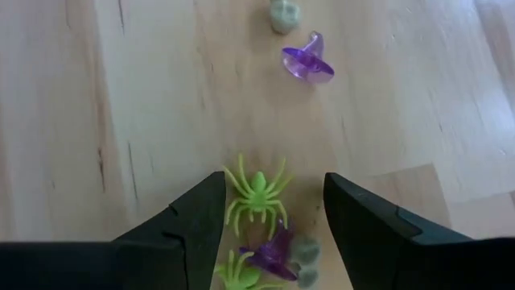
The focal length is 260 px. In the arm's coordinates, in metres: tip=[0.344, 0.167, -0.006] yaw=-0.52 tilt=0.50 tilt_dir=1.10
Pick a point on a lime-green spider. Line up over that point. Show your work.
Lime-green spider: at (257, 197)
Spot straight below the gripper: (281, 188)
Error right in the image ≈ -0.010 m
Error up in the image ≈ -0.003 m
Image right, in the arm's axes = (cos(yaw), sin(yaw)) = (cos(-0.52), sin(-0.52)) = (0.868, -0.497)
Image up, in the arm's axes = (-sin(yaw), cos(yaw)) = (0.497, 0.868)
Move = error right × image right + error up × image up = -0.010 × (0.868, -0.497) + (-0.003) × (0.497, 0.868) = (-0.010, 0.002) m
Goal = tip + move = (0.344, 0.167) + (-0.010, 0.002) = (0.334, 0.169) m
Distance to move = √((-0.010)² + 0.002²) = 0.010 m
Already lined up (within 0.02 m)? 0.010 < 0.02, so yes
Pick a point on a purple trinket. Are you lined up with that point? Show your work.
Purple trinket: at (307, 63)
Spot straight below the gripper: (281, 188)
Error right in the image ≈ 0.012 m
Error up in the image ≈ 0.055 m
Image right, in the arm's axes = (cos(yaw), sin(yaw)) = (cos(-0.52), sin(-0.52)) = (0.868, -0.497)
Image up, in the arm's axes = (-sin(yaw), cos(yaw)) = (0.497, 0.868)
Move = error right × image right + error up × image up = 0.012 × (0.868, -0.497) + 0.055 × (0.497, 0.868) = (0.038, 0.042) m
Goal = tip + move = (0.344, 0.167) + (0.038, 0.042) = (0.382, 0.209) m
Distance to move = √(0.038² + 0.042²) = 0.057 m
Lined up (within 0.02 m)? 0.057 ≥ 0.02, so no
